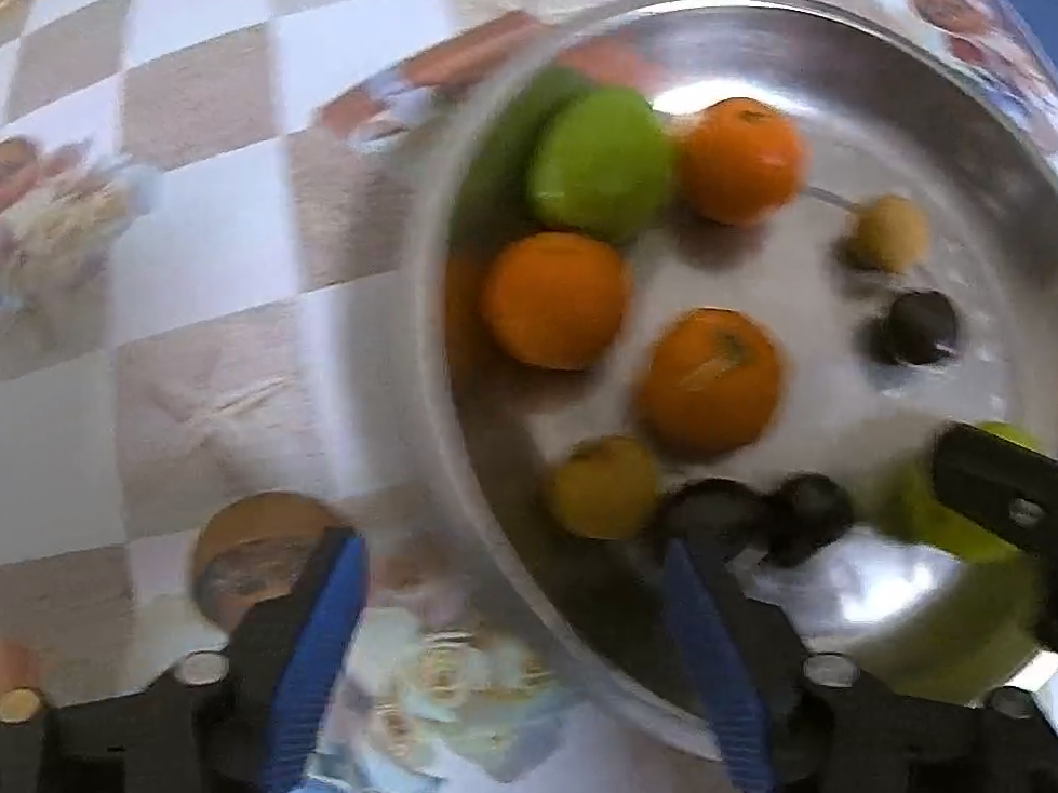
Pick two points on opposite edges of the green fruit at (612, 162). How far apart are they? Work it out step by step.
Actual size ≈ 3.8 cm
Endpoints: (537, 143), (671, 178)
Apparent size = sqrt((671 - 537)^2 + (178 - 143)^2) = 138 px
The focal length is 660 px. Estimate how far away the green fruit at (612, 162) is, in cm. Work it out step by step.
Depth = focal length * actual size / apparent size = 660 * 3.8 / 138 = 18.2 cm
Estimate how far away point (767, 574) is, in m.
0.16
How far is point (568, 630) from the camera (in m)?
0.13
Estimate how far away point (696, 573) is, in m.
0.10
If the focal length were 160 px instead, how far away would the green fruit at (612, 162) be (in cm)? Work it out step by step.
Depth = focal length * actual size / apparent size = 160 * 3.8 / 138 = 4.4 cm
